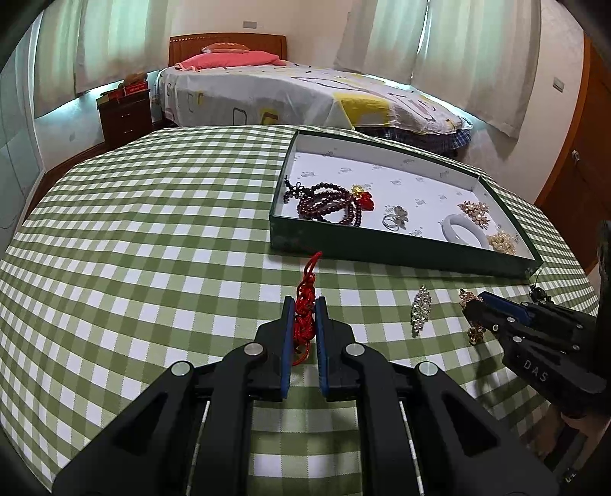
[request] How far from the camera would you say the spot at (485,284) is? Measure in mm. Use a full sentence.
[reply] The spot at (485,284) appears at a camera distance of 193 mm.
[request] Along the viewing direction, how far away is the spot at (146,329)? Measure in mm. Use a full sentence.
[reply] In this image, the depth of the spot at (146,329) is roughly 125 mm.
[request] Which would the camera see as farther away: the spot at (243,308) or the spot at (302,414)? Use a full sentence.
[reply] As for the spot at (243,308) and the spot at (302,414), the farther away is the spot at (243,308).
